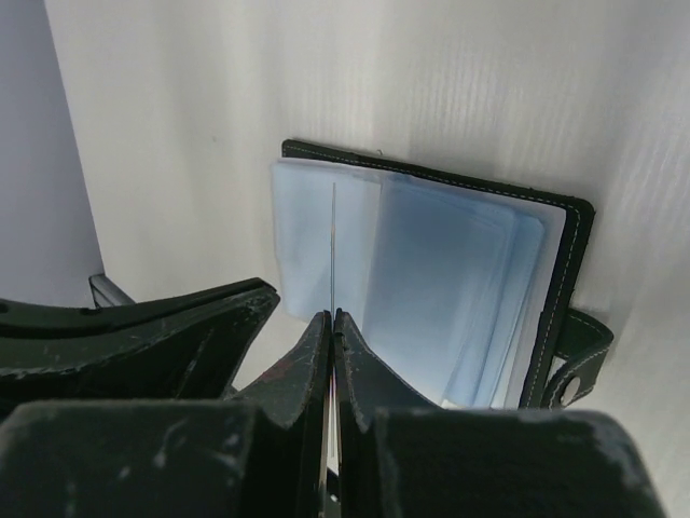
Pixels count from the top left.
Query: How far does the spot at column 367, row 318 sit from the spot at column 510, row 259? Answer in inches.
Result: 4
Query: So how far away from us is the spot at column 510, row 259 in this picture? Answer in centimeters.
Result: 16
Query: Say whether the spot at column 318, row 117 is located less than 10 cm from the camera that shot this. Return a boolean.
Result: false
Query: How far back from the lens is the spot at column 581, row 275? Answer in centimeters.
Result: 15
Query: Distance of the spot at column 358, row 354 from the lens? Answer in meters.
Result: 0.10
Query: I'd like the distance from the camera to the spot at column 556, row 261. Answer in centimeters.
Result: 15
